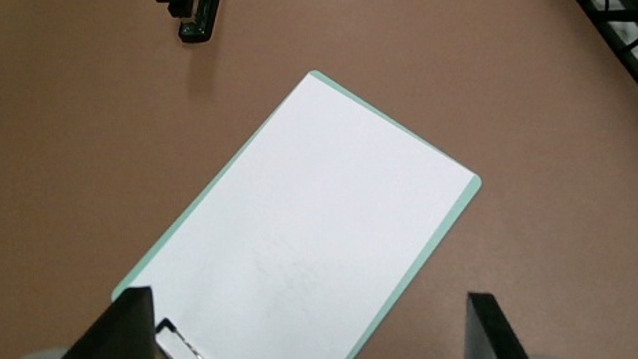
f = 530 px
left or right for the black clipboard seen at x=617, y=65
Not in this picture
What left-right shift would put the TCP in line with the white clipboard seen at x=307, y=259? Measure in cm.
2.6 cm to the left
